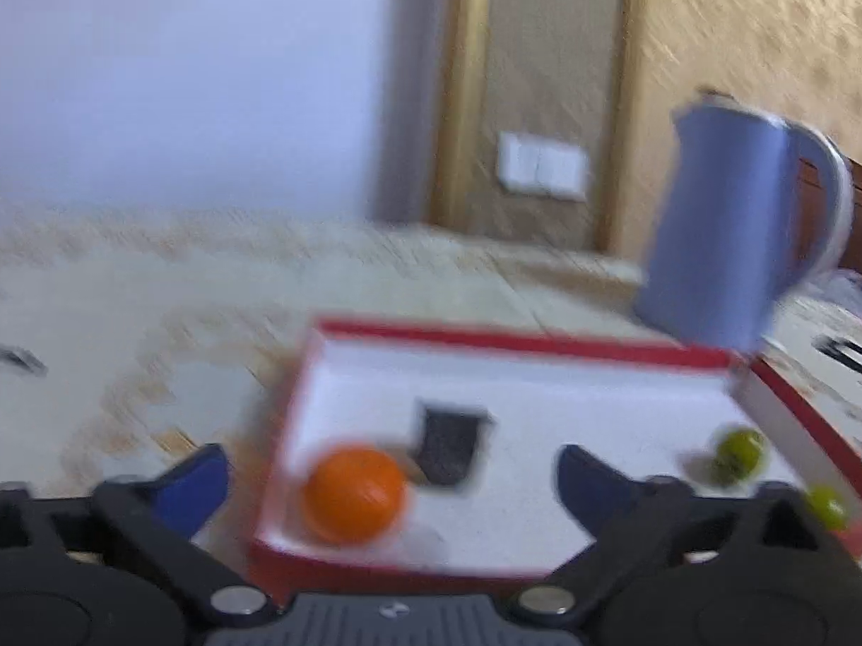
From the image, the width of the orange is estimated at 4.1 cm.
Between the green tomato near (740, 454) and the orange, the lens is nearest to the orange.
